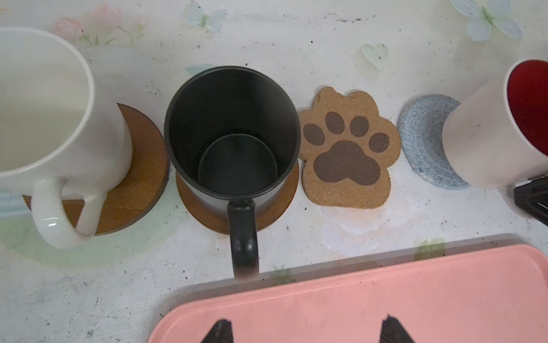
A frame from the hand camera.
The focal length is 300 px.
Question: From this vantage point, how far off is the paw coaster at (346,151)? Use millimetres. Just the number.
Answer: 293

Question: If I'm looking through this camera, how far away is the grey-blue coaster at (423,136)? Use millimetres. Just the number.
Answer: 306

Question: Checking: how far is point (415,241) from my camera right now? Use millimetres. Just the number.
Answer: 279

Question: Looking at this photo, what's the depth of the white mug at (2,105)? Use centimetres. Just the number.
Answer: 20.7

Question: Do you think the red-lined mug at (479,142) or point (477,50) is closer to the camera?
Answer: red-lined mug at (479,142)

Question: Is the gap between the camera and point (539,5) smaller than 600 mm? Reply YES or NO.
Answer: YES

